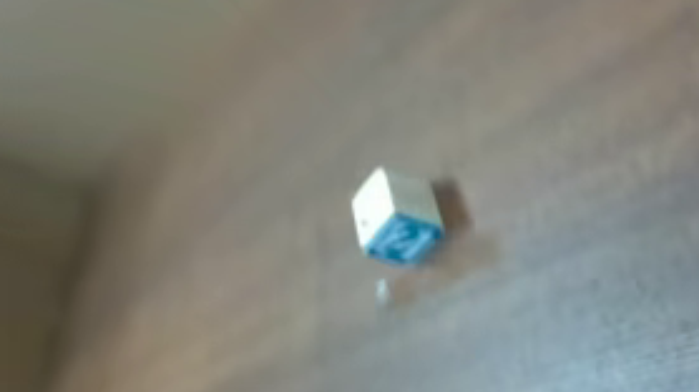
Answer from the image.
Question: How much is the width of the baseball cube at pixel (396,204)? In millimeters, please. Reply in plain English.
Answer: From the image, the width of the baseball cube at pixel (396,204) is estimated at 40mm.

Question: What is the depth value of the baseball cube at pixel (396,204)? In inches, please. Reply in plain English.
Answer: Measured from the camera, the baseball cube at pixel (396,204) is 14.8in away.

